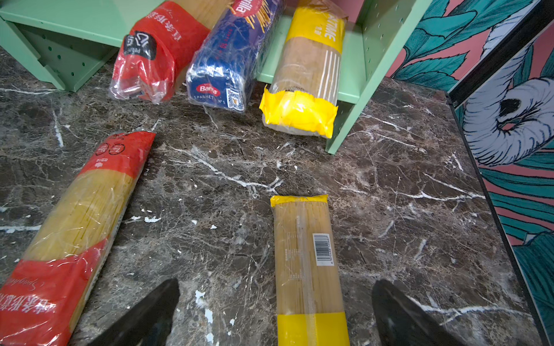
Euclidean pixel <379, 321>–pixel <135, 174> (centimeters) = 31.7
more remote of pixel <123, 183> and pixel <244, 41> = pixel <123, 183>
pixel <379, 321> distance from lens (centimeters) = 8.4
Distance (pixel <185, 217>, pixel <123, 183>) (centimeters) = 9.0
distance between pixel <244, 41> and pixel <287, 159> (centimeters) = 18.8
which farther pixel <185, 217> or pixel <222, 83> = pixel <185, 217>
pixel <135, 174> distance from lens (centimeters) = 27.7
